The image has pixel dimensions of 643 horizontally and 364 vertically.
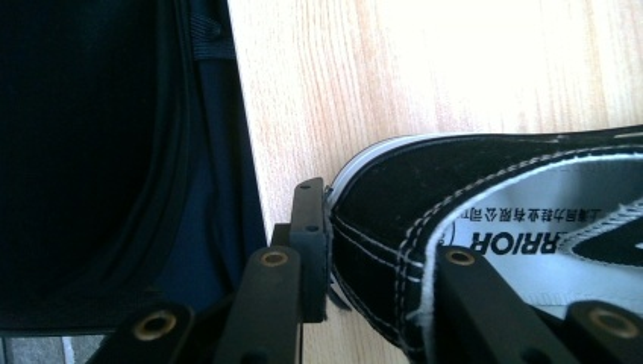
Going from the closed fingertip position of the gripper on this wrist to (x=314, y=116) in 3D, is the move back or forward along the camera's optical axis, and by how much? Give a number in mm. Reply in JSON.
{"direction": "forward", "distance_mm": 34}

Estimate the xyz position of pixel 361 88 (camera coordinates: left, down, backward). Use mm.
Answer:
(-18, -41, -146)

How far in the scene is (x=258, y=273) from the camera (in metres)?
0.067

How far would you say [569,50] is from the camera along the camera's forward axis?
14.8cm

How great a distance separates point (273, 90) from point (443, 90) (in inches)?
2.98

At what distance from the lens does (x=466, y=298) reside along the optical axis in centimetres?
5.9

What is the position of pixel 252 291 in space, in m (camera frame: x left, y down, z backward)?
(0.013, 0.021, -0.062)

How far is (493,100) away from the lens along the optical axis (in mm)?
147

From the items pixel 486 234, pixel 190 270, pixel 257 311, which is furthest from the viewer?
pixel 190 270

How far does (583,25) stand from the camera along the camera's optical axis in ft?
0.486

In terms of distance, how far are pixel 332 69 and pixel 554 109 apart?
10.1cm

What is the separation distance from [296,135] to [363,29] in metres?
0.056

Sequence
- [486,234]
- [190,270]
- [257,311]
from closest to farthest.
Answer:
[257,311] < [486,234] < [190,270]

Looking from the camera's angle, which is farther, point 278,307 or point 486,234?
point 486,234

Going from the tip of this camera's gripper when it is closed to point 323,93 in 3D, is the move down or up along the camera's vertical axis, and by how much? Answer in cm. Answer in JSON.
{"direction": "up", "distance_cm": 4.6}

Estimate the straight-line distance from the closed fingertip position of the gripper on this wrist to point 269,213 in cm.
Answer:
4.6

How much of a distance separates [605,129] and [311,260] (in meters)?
0.152

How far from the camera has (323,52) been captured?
0.482 feet

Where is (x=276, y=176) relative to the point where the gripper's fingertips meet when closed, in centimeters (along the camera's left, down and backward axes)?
(2.8, -0.9, -3.3)

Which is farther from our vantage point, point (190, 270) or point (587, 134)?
point (190, 270)

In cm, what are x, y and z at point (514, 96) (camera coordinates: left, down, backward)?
(-8.7, -3.8, -14.7)

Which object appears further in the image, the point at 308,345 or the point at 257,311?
the point at 308,345

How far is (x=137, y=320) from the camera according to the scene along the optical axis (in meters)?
0.057

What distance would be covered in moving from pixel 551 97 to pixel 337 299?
13.0 centimetres

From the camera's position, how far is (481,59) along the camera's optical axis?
0.483 ft

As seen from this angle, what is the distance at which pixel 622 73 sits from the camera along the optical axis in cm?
14.8

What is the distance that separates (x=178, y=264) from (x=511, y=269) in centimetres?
19.6
